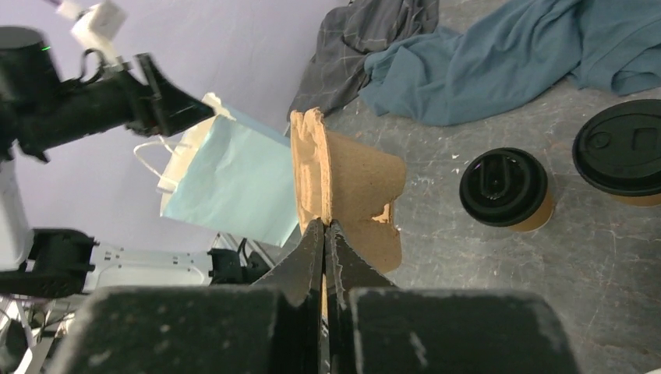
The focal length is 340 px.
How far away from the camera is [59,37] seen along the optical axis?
2.150 ft

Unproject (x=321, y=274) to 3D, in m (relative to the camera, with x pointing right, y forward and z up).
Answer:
(-0.002, 0.090, -0.023)

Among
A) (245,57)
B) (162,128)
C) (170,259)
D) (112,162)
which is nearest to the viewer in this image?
(162,128)

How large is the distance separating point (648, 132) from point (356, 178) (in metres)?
0.286

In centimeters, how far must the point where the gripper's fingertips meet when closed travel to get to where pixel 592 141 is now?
29.7

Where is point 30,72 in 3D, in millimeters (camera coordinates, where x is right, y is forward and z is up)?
(-288, 322, 112)

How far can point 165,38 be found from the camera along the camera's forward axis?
75.3 centimetres

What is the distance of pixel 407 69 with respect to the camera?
603mm

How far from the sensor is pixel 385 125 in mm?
648

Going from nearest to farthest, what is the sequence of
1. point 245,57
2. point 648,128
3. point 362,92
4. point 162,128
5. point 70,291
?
point 648,128 → point 162,128 → point 70,291 → point 362,92 → point 245,57

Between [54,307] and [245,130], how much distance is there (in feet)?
2.181

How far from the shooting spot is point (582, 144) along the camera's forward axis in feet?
1.017

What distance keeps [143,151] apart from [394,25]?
638 millimetres

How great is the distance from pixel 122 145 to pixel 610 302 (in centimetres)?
91.0

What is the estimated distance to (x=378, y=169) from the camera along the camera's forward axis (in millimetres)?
166

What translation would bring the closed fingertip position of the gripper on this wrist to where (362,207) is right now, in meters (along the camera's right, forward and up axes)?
(0.018, 0.012, 0.007)

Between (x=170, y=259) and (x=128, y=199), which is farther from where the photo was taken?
(x=128, y=199)

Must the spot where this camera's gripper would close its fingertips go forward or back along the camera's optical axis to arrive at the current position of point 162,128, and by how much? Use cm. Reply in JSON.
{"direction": "forward", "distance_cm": 27.3}

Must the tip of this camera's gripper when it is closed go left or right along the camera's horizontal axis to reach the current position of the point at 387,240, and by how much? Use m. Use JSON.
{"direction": "right", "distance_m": 0.033}

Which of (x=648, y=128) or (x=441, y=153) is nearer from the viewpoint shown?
(x=648, y=128)

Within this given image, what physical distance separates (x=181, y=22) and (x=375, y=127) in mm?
505

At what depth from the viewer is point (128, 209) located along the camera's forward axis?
83.2cm

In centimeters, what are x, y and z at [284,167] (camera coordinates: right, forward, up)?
(-8.8, 66.3, 4.0)

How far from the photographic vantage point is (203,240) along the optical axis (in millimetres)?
972

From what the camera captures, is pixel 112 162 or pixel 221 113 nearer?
pixel 221 113

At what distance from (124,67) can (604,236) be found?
572mm

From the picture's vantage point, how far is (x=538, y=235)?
404 mm
